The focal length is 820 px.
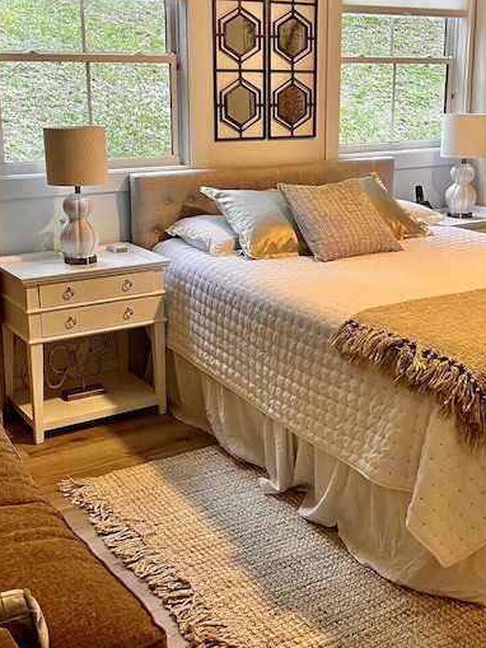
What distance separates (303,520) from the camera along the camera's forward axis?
277 cm

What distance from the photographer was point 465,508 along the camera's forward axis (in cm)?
213

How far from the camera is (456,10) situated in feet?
15.2

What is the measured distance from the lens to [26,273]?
3.22 meters

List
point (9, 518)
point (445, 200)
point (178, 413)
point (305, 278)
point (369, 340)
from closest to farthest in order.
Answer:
point (9, 518) < point (369, 340) < point (305, 278) < point (178, 413) < point (445, 200)

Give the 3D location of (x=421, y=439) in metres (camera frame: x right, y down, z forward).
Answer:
(0.48, 0.31, 2.23)

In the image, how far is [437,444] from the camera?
2144 mm

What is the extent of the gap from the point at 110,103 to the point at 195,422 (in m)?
1.51

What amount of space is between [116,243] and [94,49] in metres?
0.88

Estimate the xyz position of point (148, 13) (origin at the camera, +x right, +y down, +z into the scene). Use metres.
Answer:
(-0.44, -1.44, 3.74)

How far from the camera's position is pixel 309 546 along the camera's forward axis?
261 centimetres

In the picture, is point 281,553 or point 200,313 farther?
point 200,313

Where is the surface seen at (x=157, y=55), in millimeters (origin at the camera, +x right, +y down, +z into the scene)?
(-402, -1256, 3776)

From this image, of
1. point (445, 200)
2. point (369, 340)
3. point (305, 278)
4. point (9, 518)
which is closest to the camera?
point (9, 518)

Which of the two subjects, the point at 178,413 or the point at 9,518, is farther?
the point at 178,413

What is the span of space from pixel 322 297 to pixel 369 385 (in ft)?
1.61

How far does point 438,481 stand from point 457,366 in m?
0.30

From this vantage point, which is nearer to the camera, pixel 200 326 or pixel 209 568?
pixel 209 568

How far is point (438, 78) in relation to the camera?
4.77m

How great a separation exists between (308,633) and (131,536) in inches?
27.7

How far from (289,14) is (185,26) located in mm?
598

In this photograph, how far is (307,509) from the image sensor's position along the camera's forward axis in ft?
9.11

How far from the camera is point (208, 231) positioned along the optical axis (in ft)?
11.9
